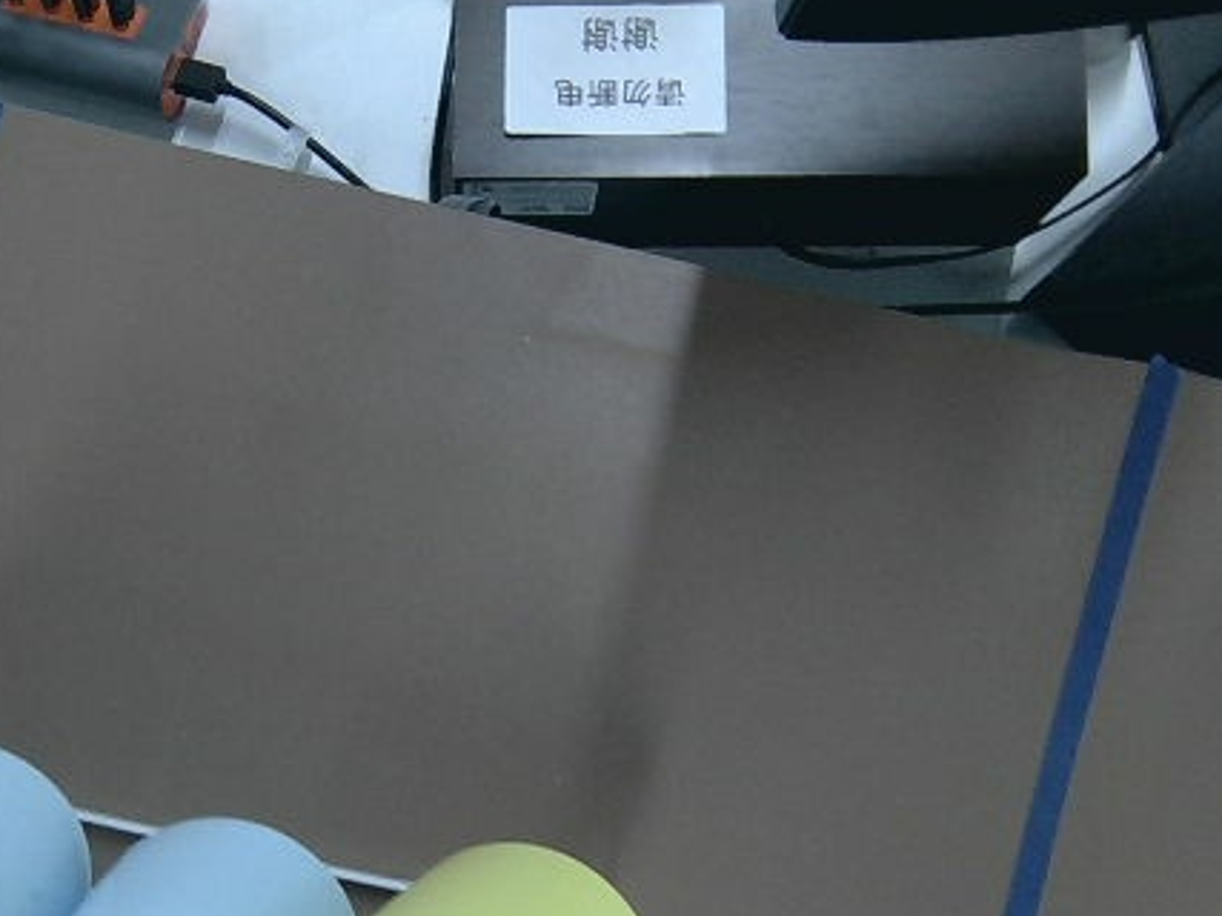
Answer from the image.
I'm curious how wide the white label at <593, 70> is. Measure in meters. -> 0.048m
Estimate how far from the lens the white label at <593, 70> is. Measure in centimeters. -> 48.3cm
